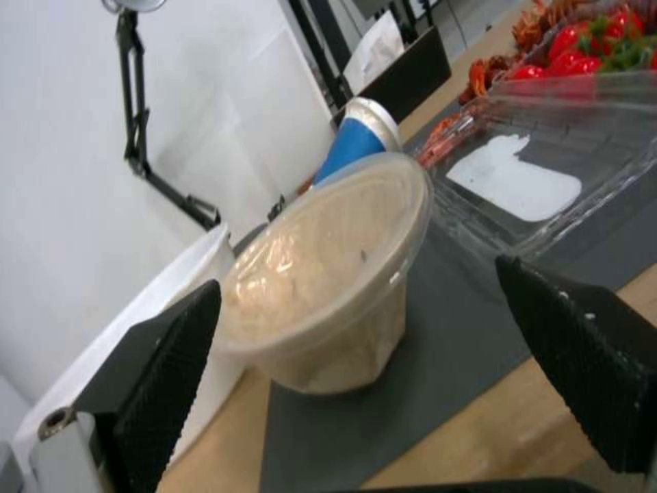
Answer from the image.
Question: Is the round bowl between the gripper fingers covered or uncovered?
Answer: Covered with a clear lid

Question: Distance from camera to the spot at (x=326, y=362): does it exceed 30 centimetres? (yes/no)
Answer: no

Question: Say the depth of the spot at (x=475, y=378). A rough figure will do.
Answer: Estimated at 16 centimetres.

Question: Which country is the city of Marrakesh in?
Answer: Morocco

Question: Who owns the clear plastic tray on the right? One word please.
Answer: Unknown

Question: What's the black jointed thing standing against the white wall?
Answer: A desk lamp arm

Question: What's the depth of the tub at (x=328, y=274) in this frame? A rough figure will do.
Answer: Depth: 27 centimetres.

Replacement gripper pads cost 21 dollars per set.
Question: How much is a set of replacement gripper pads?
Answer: A set of replacement gripper pads costs 21 dollars.

